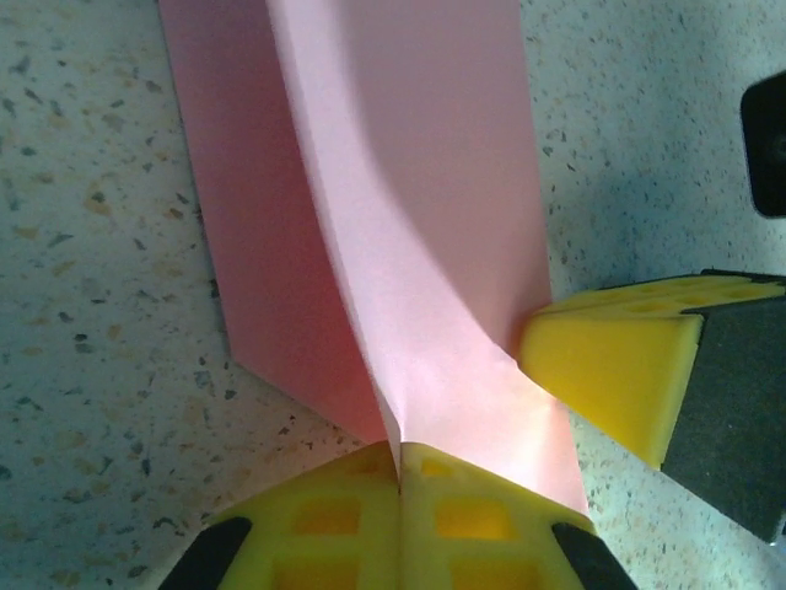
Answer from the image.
how far to strafe and how far to raise or lower to aim at the pink paper at (x=410, y=98)
I need it in cm. Right 0.2 cm; up 6.2 cm
Distance the end effector must still advance to draw level with the pink paper at (x=410, y=98)? I need it in cm. 6.2 cm
